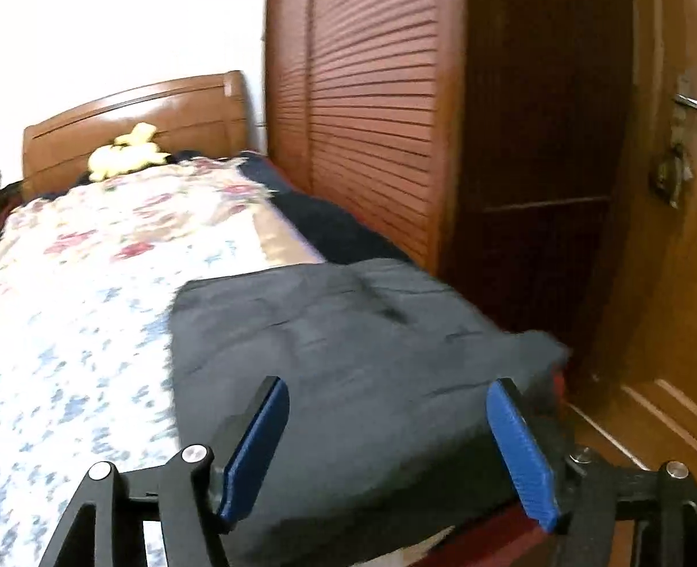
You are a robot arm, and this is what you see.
How far back is point [250, 92] relative to point [497, 19], as seen by the camera?
approximately 1.46 metres
From the camera, how far is point [651, 394]?
approximately 0.75 metres
What's the distance to point [278, 112] from the camera position?
approximately 1.47 metres
how far is it point [278, 112] to point [256, 117]
approximately 0.64 metres
Checking: how far is point [305, 73] from point [497, 19]?
approximately 0.79 metres
For this image, is the camera closer to point [305, 73] or not, when compared with point [256, 117]?
yep
Quick one: depth of point [200, 77]?
approximately 1.73 metres
